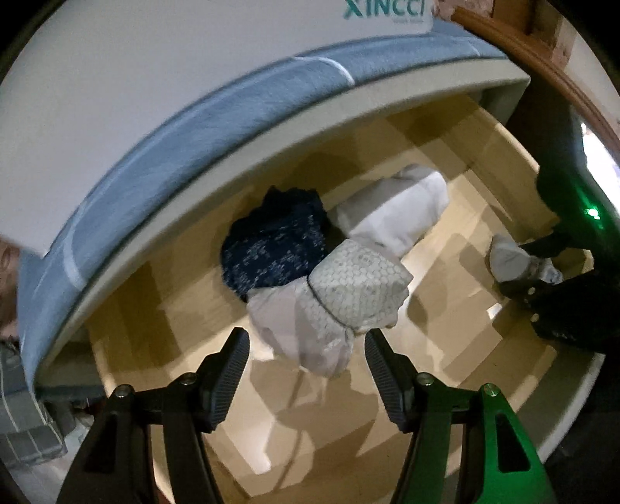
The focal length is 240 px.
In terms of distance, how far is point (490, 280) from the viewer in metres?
0.170

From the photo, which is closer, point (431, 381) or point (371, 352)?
point (431, 381)

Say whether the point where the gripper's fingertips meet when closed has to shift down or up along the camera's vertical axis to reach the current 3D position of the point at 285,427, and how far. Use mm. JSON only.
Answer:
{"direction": "down", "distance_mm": 93}

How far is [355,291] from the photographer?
13.8 cm

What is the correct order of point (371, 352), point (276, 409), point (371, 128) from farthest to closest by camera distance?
1. point (371, 128)
2. point (276, 409)
3. point (371, 352)

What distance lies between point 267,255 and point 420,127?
23.3 cm

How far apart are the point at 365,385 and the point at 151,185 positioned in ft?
0.593

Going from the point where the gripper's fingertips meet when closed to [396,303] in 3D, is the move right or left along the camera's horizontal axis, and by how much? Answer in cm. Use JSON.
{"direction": "right", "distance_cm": 5.4}

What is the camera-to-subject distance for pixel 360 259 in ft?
0.473

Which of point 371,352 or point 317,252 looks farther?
point 317,252

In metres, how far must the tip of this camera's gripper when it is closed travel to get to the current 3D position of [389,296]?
0.052

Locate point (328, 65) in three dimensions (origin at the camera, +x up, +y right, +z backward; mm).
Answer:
(78, 8, -67)

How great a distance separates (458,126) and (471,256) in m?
0.139

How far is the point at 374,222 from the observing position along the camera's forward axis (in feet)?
0.503

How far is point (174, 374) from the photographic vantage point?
0.583ft

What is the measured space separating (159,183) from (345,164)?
19.1 centimetres

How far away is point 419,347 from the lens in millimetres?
165

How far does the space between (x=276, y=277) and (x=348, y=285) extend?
0.048 meters

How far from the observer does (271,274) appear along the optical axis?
155 mm

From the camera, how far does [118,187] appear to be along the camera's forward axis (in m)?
0.063

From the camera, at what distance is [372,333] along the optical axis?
10.1 centimetres

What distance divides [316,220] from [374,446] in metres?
0.183

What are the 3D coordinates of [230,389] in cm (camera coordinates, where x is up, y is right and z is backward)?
(-4.6, -2.9, -7.9)

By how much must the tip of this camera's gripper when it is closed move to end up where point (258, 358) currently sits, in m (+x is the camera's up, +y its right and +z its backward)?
(-0.038, -0.038, -0.046)

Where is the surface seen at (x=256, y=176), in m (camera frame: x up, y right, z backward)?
(0.030, -0.017, -0.075)

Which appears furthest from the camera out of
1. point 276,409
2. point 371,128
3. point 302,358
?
point 371,128

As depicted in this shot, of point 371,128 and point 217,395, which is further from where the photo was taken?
point 371,128
